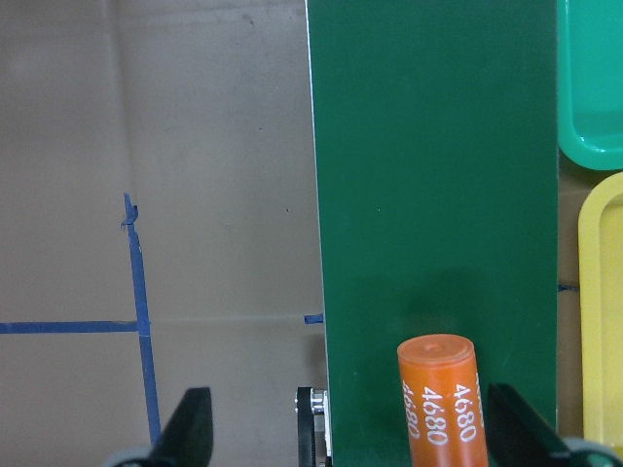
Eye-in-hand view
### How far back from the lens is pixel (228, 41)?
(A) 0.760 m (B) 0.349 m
(B) 0.349 m

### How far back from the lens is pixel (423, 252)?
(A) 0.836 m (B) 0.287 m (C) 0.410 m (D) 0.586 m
(B) 0.287 m

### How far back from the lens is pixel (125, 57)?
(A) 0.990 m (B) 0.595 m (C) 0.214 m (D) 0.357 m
(D) 0.357 m

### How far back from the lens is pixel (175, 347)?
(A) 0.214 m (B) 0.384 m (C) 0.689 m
(B) 0.384 m

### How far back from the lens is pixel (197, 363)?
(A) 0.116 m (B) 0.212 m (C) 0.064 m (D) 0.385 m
(D) 0.385 m

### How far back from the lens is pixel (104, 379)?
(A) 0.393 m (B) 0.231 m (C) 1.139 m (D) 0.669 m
(A) 0.393 m

